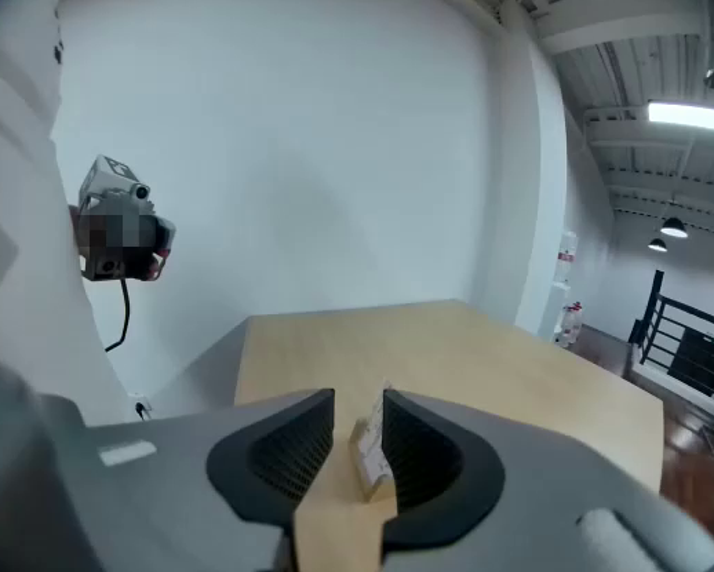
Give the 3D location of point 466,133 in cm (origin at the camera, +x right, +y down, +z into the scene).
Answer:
(55.6, -78.2, 85.2)

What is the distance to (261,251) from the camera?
664mm

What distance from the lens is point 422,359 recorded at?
0.527m

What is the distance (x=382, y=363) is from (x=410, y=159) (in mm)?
793

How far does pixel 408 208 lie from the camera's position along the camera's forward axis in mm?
835

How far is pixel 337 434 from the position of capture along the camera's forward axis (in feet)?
0.956

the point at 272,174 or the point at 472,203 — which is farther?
the point at 472,203

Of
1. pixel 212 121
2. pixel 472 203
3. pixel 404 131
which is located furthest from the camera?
pixel 472 203

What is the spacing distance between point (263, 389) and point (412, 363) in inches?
14.15

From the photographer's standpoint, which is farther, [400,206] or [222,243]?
[400,206]

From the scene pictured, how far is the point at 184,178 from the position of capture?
1.667 ft

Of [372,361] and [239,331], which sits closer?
[372,361]

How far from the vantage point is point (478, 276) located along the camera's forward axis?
1.114 meters

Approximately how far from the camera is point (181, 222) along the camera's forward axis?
21.22 inches

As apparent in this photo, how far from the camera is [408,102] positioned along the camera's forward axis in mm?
711

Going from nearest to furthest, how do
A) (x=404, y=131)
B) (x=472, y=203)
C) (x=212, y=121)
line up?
(x=212, y=121), (x=404, y=131), (x=472, y=203)

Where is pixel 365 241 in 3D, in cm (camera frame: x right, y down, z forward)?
(3.5, -17.2, 79.9)

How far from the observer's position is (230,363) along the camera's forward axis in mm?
707

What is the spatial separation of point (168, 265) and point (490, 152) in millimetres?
1578

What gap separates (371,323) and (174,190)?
0.802 meters

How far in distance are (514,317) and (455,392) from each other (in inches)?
34.37

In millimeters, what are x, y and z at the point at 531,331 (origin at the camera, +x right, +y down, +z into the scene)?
(1121, 287, 1090)

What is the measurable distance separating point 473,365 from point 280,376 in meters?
0.488
